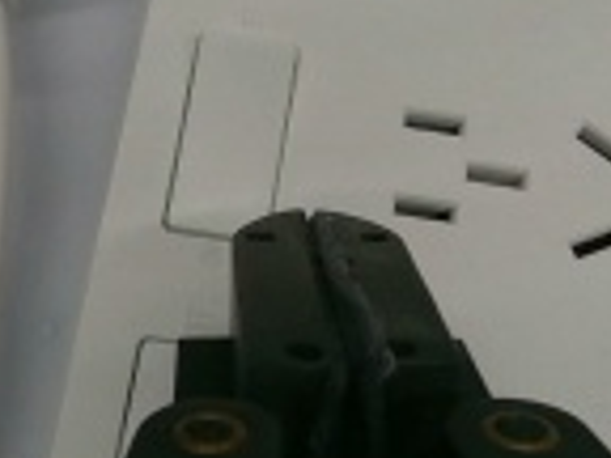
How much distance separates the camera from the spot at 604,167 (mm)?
roughly 130 mm
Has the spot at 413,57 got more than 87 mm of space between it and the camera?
yes
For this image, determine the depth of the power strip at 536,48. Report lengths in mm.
roughly 136 mm
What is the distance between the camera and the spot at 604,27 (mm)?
roughly 138 mm
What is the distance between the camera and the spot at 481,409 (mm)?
roughly 77 mm
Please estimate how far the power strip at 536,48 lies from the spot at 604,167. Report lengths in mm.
roughly 20 mm
